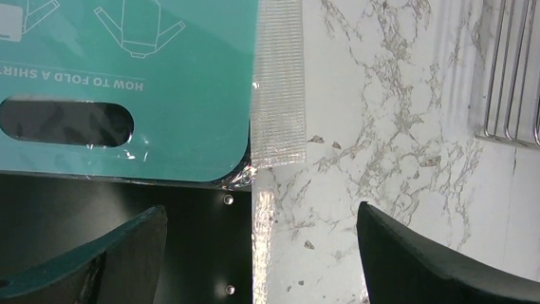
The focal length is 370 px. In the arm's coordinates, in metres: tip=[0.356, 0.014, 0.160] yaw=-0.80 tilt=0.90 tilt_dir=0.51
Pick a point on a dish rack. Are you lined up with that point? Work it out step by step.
Dish rack: pixel (523, 100)
Where the gripper would land if lowered straight down: (207, 190)
Gap right in the image ≈ 0.342 m
Gap up in the image ≈ 0.085 m
Image right, in the arm's axes = (cos(yaw), sin(yaw)) = (cos(-0.80), sin(-0.80)) = (0.697, -0.717)
Image up, in the arm's axes = (-sin(yaw), cos(yaw)) = (0.717, 0.697)
Move = gap right * image right + gap up * image up = 0.342 * (0.697, -0.717) + 0.085 * (0.717, 0.697) = (0.299, -0.186) m
New position = tip + move = (0.356, 0.014) + (0.299, -0.186) = (0.655, -0.172) m
Distance to move = sqrt(0.299^2 + (-0.186)^2) = 0.352 m
Lined up (within 0.02 m)? 0.352 >= 0.02, so no
